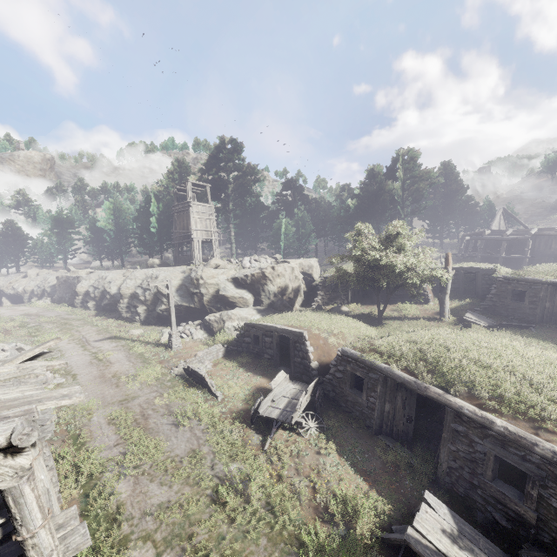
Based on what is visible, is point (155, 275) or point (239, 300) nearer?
point (239, 300)

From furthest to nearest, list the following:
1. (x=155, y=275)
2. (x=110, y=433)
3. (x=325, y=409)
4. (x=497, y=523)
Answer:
1. (x=155, y=275)
2. (x=325, y=409)
3. (x=110, y=433)
4. (x=497, y=523)

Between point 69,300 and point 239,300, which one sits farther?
point 69,300

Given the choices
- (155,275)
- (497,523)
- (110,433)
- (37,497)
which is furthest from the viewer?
(155,275)

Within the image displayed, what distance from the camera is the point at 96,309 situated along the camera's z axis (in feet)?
101

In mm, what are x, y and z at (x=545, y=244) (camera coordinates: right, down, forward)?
(31279, -4031, 32656)

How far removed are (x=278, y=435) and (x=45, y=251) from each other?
7508 centimetres

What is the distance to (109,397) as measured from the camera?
43.7ft

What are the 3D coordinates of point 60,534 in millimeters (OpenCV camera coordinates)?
(-4146, 4875, 5297)

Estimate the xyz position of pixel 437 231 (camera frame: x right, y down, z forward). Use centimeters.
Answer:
(3085, -921, 5409)

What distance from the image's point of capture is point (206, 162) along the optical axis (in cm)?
3556

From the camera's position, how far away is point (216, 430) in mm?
11211

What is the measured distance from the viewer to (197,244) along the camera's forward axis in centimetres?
2961

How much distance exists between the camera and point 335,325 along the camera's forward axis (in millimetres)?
16562

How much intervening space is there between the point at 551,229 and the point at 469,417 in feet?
121

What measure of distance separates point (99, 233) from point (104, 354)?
43.9 meters

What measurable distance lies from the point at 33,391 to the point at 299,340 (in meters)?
11.2

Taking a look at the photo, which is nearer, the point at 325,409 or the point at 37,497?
the point at 37,497

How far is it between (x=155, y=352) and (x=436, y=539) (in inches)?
666

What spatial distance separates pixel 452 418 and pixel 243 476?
6780 millimetres

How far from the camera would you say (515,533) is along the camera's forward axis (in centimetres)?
721

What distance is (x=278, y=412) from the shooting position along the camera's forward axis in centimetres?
1126

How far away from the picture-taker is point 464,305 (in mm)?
21359
